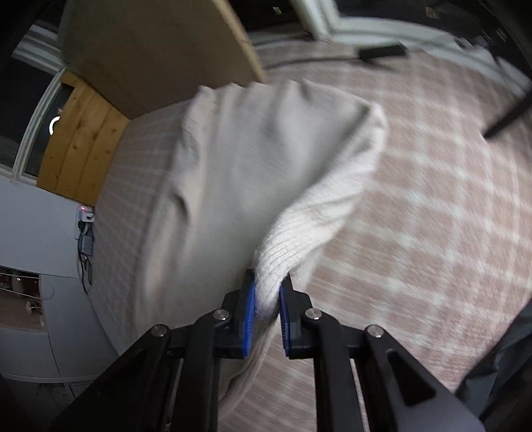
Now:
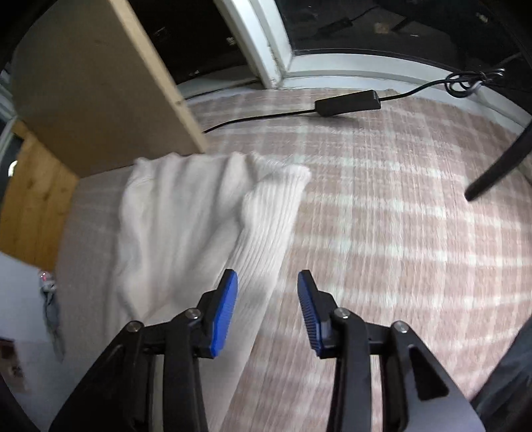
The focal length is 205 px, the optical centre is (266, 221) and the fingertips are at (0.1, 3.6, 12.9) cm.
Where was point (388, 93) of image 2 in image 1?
[416, 50]
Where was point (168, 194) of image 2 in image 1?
[229, 112]
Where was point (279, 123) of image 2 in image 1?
[326, 65]
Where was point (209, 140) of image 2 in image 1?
[267, 74]
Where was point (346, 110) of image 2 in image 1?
[380, 55]
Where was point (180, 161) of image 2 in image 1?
[241, 88]
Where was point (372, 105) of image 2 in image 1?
[404, 55]
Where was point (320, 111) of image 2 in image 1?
[361, 57]
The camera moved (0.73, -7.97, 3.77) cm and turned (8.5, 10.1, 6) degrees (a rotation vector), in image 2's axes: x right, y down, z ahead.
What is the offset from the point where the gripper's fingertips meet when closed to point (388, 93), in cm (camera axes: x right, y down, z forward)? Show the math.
In image 1: (416, 50)
Lens distortion: too large to triangulate
Estimated depth ≈ 18.4 cm
Right of the camera ≈ 15.2 cm
Down from the camera ≈ -16.0 cm
Offset = (right, down, depth) − fingertips = (15.2, -16.0, 18.4) − (0.1, 3.6, 12.9) = (15.1, -19.6, 5.5) cm
Would closing now pinch that exact spot? no
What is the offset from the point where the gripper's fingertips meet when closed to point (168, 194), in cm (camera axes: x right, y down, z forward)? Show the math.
In image 1: (229, 112)
Lens distortion: too large to triangulate
Estimated depth ≈ 24.4 cm
Right of the camera ≈ -12.9 cm
Down from the camera ≈ -3.5 cm
Offset = (right, down, depth) − fingertips = (-12.9, -3.5, 24.4) − (0.1, 3.6, 12.9) = (-13.0, -7.1, 11.5) cm
Would closing now pinch that exact spot? no
